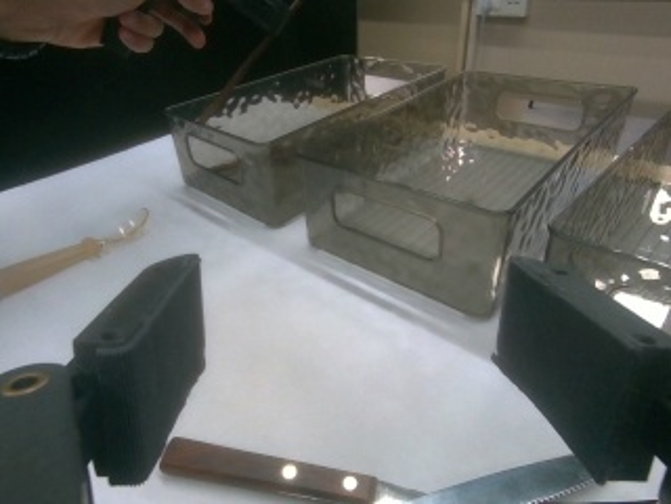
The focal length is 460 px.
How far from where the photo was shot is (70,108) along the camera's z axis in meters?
0.903

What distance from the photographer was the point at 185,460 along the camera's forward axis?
205 mm

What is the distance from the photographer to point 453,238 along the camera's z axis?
26.0cm

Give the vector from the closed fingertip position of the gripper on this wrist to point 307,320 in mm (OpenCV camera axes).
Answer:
(-21, 35, 179)

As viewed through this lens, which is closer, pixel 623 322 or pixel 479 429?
pixel 623 322

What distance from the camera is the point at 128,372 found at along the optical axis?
0.063 m

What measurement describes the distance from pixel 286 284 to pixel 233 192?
123 millimetres

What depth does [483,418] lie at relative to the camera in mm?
228

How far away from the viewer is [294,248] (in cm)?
35.8

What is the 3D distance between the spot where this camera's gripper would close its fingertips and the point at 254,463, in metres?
0.131

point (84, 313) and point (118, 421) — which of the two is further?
point (84, 313)

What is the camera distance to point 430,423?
22.7 centimetres

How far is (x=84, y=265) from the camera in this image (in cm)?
35.5

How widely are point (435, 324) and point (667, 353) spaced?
216 mm

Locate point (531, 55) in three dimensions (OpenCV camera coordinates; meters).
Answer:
(0.545, -0.547, 1.299)

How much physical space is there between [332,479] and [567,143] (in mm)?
394

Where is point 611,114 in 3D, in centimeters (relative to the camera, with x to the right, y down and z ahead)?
(20.6, -10.3, 35.2)

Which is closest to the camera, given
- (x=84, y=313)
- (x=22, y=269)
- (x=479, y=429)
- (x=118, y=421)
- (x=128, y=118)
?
(x=118, y=421)

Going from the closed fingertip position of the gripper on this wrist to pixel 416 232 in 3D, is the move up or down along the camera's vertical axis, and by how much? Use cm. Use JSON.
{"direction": "up", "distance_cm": 2.4}

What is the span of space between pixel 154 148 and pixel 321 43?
0.791 m

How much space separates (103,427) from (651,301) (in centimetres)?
22.2

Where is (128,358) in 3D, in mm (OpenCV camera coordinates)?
(-29, 15, 62)

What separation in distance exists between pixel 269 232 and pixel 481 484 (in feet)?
0.816

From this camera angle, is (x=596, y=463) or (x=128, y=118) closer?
(x=596, y=463)

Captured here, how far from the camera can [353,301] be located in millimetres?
304

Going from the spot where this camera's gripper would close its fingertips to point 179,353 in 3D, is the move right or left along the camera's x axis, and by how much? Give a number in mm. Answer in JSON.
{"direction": "left", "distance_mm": 31}

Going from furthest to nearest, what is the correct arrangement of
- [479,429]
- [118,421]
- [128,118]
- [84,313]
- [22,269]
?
[128,118] > [22,269] > [84,313] > [479,429] > [118,421]
